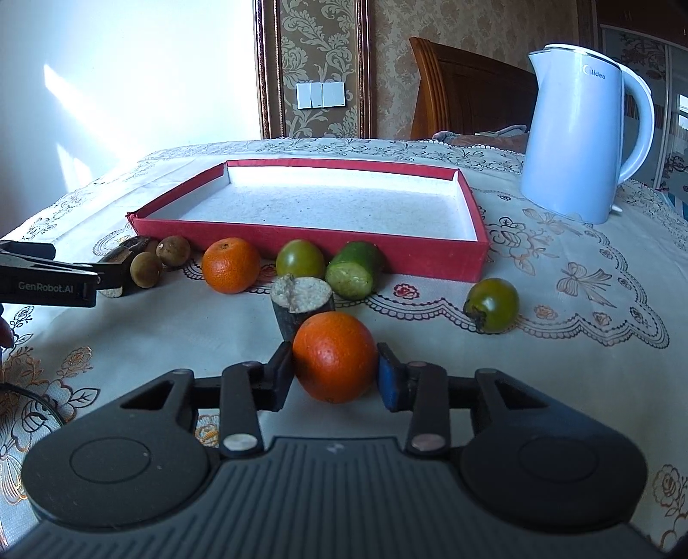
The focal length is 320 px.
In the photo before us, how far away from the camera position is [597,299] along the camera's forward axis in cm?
19.1

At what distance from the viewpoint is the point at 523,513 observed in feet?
0.108

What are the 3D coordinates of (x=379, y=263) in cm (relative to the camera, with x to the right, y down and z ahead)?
(3.2, -0.6, 21.5)

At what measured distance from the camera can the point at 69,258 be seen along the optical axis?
0.928ft

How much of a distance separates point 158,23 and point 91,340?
101.1 centimetres

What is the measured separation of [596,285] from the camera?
20.5 centimetres

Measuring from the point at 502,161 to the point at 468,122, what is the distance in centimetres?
80.7

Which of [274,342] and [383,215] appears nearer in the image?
[274,342]

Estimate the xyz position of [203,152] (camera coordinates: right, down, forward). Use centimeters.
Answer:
(-29.7, -27.8, 66.5)

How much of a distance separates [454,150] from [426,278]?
18.64 inches

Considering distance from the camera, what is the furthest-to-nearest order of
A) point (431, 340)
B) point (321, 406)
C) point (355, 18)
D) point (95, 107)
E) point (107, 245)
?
point (355, 18) → point (95, 107) → point (107, 245) → point (431, 340) → point (321, 406)

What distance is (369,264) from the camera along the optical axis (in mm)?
203

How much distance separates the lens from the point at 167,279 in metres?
0.241

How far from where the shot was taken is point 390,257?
0.733 feet

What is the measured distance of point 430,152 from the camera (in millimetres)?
562

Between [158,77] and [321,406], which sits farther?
[158,77]

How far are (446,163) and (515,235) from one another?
26.4 cm

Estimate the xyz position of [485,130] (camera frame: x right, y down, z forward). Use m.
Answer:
(0.698, -0.647, 1.242)

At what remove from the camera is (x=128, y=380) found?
15.0cm

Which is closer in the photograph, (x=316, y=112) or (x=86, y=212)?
(x=86, y=212)

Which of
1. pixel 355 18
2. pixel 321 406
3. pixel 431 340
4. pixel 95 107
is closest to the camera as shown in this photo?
pixel 321 406

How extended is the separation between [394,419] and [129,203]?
46.5cm

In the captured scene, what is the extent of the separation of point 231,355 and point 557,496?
169 millimetres
